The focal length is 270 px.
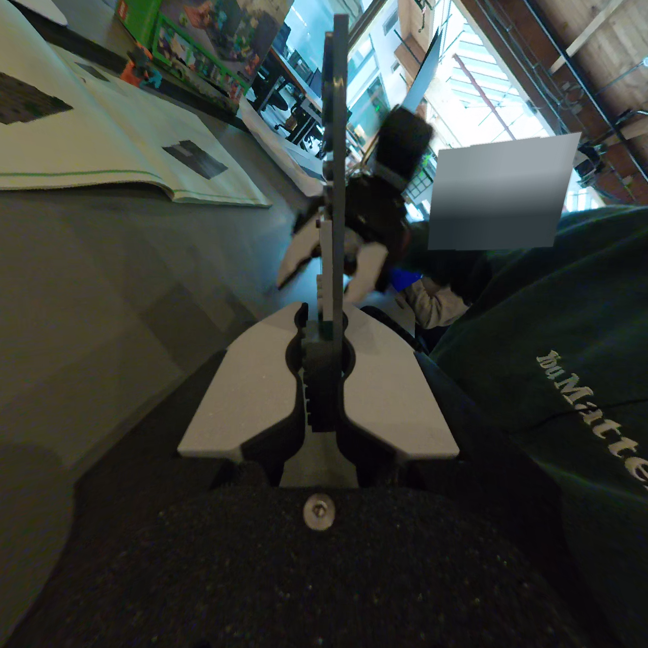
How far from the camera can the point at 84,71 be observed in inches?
10.46

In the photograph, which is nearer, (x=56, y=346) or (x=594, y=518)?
(x=56, y=346)

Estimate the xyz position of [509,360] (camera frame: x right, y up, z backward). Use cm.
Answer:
(18.5, -3.6, -27.1)

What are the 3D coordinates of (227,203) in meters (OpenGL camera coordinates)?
(-0.118, 0.146, -0.330)

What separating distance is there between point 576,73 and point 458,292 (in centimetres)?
497.9

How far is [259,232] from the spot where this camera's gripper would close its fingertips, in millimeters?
251

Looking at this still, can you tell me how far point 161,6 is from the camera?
1.244ft

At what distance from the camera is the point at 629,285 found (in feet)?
0.800

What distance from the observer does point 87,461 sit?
0.384ft

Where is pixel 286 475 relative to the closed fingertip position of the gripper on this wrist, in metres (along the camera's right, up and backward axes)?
(-0.024, -0.111, -0.039)

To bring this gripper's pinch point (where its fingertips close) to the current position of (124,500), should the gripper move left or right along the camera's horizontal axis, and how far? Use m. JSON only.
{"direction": "left", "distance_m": 0.038}

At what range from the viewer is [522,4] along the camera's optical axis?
11.239ft

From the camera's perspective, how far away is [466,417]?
0.236 ft

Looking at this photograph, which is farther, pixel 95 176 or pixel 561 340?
pixel 561 340

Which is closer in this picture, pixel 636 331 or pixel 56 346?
pixel 56 346

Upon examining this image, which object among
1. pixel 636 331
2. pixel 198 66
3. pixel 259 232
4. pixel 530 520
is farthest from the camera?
pixel 198 66

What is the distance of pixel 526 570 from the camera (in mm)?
43

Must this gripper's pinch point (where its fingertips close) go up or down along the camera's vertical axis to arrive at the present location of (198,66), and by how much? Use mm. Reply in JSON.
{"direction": "up", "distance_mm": 427}

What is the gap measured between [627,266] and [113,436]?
1.363 ft

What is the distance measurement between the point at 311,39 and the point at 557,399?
6621 millimetres

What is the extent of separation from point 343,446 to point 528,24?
577.9 cm

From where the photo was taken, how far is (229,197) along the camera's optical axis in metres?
0.341

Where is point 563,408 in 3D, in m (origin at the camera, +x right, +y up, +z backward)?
(0.188, -0.067, -0.213)

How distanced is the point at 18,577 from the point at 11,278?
127mm

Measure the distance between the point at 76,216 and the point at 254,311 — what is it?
0.138 metres

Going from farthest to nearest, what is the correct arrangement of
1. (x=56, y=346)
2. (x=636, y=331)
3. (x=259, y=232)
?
(x=259, y=232), (x=636, y=331), (x=56, y=346)

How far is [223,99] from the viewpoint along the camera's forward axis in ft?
1.731
